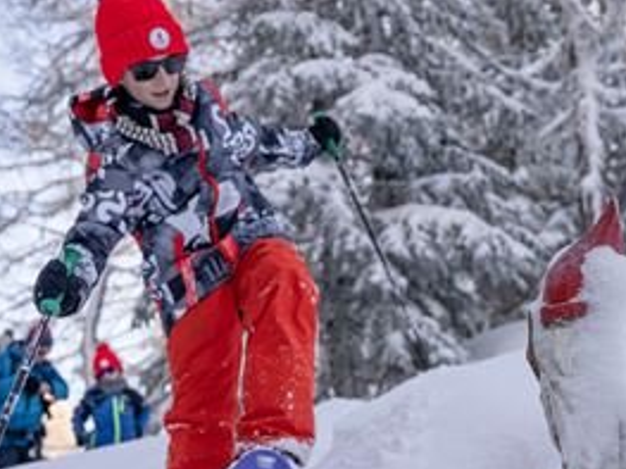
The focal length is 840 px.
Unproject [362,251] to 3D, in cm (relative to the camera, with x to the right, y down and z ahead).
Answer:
(51, 18, 844)

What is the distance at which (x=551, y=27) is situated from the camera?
39.9 feet

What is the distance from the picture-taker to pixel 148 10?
281 cm

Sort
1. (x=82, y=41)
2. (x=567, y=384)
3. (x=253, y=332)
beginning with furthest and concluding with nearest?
(x=82, y=41), (x=253, y=332), (x=567, y=384)

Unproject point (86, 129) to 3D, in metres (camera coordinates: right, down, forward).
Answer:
(-0.74, -0.34, 2.84)

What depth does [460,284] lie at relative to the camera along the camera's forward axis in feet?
30.1

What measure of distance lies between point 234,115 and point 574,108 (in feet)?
24.7

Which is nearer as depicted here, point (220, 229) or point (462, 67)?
point (220, 229)

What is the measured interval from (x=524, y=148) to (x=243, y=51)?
3.74 meters

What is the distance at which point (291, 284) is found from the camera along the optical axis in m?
2.58

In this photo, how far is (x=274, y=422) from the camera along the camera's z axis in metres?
2.26

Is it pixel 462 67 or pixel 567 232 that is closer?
pixel 462 67

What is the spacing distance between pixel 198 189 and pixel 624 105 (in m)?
9.68

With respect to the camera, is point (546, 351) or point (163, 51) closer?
point (546, 351)

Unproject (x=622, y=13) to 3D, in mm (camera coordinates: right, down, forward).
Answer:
(3695, -2619, 10010)

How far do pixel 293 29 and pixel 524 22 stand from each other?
4539 millimetres

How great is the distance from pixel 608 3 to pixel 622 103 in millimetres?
1907

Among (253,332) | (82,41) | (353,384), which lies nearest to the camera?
(253,332)

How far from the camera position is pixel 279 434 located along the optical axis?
7.35ft

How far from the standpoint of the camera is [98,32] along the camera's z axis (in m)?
2.88

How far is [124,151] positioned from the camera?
2.77 meters

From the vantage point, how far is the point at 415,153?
903 cm

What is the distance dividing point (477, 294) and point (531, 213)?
4.91 feet
